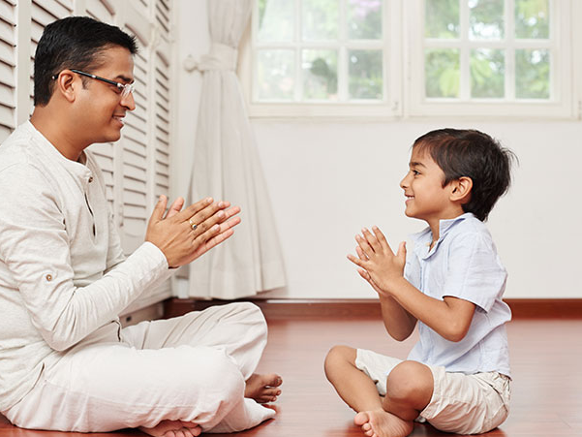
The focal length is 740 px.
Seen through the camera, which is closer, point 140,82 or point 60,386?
point 60,386

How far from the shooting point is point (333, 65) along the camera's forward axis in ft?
13.1

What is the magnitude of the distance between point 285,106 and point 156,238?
2.48 metres

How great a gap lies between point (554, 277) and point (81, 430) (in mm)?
2922

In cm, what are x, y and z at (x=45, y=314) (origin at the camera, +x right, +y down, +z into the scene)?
(-47, 18, 140)

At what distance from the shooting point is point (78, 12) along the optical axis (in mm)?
2296

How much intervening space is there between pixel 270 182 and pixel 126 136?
1134 mm

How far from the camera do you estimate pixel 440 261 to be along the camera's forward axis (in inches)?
65.4

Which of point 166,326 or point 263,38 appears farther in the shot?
point 263,38

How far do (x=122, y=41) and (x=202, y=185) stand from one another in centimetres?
205

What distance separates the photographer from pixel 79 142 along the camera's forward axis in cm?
163

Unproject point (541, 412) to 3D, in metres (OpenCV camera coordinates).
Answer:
(0.61, 0.47, 1.79)

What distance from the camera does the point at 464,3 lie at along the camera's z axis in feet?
13.0

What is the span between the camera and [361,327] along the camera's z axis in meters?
3.37

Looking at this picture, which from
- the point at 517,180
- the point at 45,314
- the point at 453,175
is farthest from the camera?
the point at 517,180

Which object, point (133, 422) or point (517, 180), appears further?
point (517, 180)

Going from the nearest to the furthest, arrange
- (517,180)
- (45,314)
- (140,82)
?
(45,314) → (140,82) → (517,180)

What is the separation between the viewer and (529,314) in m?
3.78

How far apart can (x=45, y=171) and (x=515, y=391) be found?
1353 millimetres

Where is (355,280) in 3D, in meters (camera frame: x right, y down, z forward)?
(0.34, 0.32, 3.83)

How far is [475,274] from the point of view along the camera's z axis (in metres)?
1.55

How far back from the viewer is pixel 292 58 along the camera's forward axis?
4.01 m

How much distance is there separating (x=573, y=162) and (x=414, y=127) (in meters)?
0.85
